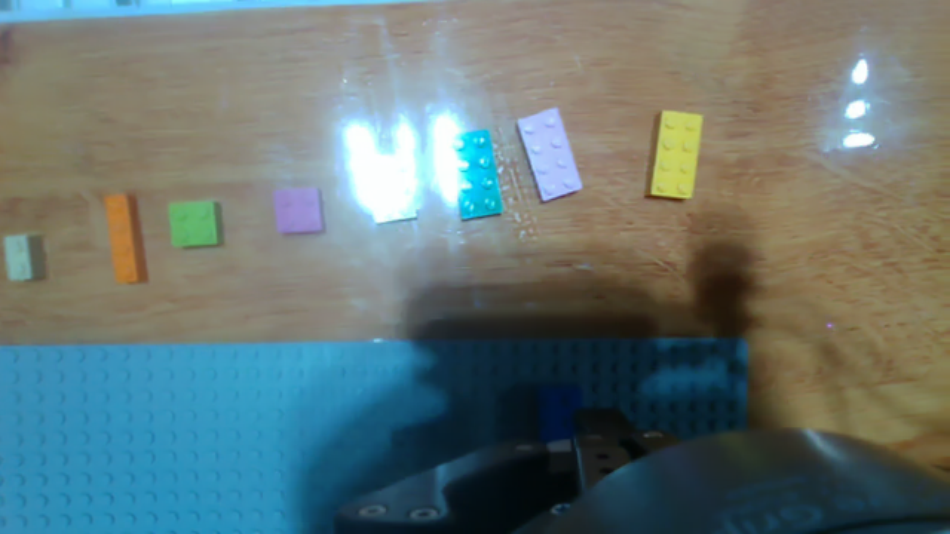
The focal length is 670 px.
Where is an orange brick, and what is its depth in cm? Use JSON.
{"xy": [120, 202], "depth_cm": 24.3}
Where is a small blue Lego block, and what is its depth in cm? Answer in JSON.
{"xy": [480, 192], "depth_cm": 25.5}
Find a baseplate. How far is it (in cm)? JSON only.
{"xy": [172, 438], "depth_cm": 25.6}
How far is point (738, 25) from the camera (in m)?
0.267
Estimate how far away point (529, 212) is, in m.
0.265
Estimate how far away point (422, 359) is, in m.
0.263
